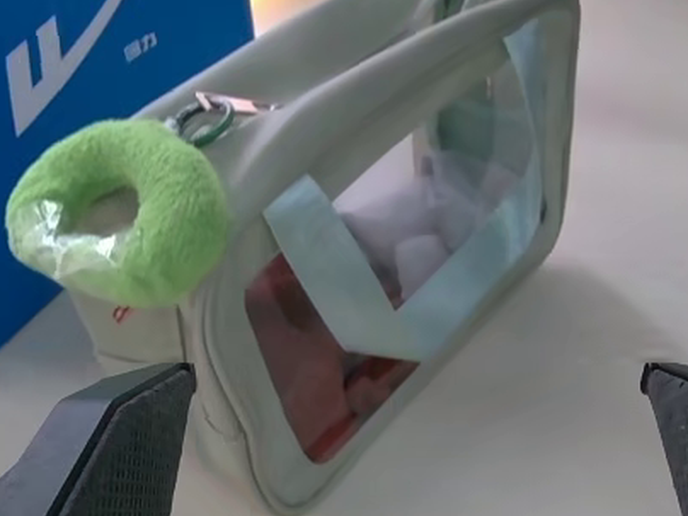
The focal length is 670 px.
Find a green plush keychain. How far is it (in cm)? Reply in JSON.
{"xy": [145, 266], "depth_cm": 17.5}
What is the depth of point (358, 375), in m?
0.280
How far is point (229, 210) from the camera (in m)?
0.191
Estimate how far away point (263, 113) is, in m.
0.213
